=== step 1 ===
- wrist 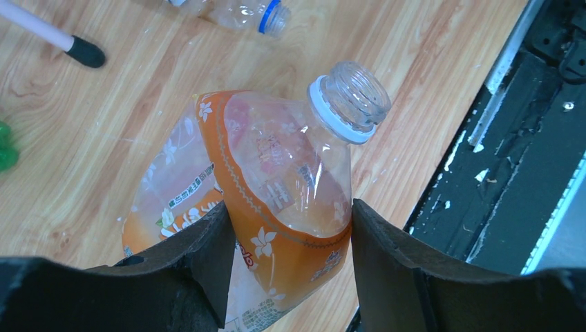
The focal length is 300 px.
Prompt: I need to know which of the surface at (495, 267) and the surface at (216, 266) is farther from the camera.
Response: The surface at (495, 267)

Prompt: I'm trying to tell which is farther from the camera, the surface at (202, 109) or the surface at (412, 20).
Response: The surface at (412, 20)

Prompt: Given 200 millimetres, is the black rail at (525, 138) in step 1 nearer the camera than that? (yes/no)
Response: No

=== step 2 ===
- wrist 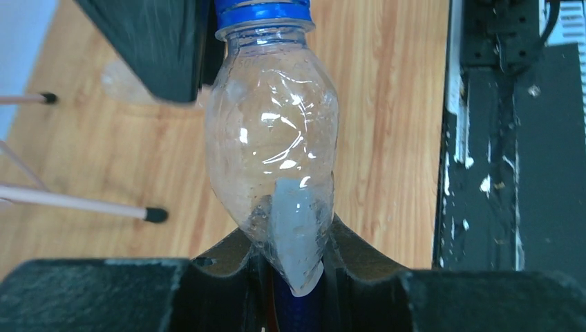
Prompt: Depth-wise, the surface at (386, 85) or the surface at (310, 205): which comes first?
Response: The surface at (310, 205)

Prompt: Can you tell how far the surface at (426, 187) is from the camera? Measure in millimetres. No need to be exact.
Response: About 303 millimetres

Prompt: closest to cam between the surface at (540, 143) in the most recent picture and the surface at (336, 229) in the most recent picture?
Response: The surface at (336, 229) in the most recent picture

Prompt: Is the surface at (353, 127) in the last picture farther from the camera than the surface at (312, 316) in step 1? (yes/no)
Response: Yes

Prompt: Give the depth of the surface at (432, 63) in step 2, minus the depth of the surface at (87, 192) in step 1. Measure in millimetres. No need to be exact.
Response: 65 millimetres

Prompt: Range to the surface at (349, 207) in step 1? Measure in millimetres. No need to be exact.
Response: About 132 millimetres

